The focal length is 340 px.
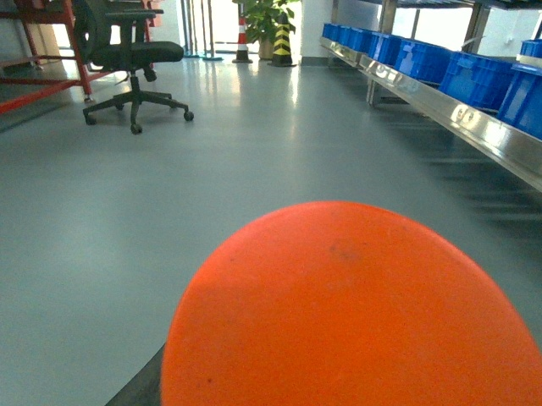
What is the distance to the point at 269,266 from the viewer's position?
8.1 centimetres

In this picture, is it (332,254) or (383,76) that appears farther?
(383,76)

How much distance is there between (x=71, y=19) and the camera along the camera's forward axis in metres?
2.299

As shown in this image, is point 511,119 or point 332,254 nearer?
point 332,254

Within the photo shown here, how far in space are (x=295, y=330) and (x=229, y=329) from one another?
0.56 inches

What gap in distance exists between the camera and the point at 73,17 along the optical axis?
7.575ft

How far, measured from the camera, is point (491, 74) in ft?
3.702

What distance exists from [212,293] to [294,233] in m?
0.025

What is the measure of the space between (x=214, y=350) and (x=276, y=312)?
0.049 feet

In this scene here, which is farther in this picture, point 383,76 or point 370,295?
point 383,76

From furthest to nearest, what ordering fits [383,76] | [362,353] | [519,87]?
1. [383,76]
2. [519,87]
3. [362,353]

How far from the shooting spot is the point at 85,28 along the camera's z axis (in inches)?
72.70

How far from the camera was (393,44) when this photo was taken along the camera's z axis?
1922 millimetres

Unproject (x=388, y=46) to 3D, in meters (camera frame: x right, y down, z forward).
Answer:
(0.637, -0.933, 1.934)

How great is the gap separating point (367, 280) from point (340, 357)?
1.9 cm

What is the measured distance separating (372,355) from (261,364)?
2.2 centimetres

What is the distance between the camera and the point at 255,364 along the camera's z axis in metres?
0.067

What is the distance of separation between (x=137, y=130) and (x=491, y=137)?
1725 millimetres

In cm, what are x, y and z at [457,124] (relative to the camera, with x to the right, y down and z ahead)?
(63.4, -29.6, 118.4)

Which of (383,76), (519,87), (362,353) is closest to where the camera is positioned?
(362,353)

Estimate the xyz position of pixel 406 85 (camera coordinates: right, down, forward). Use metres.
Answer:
(0.617, -0.590, 1.618)

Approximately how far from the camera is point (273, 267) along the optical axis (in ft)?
0.265

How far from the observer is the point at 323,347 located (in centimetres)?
6.8
